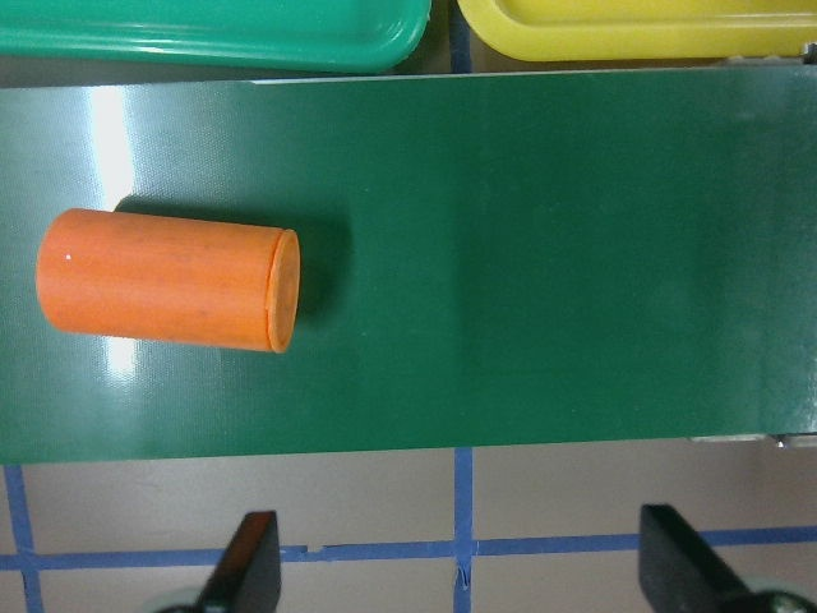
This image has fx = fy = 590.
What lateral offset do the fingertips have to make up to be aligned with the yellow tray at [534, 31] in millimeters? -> 42 mm right
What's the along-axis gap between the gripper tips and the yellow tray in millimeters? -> 119 mm
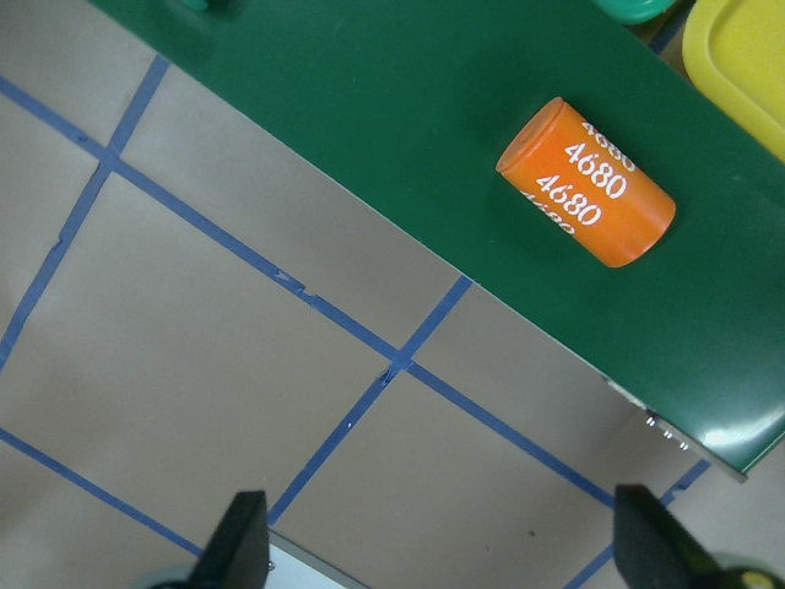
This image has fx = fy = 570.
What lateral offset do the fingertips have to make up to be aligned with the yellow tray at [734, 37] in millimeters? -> 193 mm right
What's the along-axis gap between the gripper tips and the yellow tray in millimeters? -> 206 mm
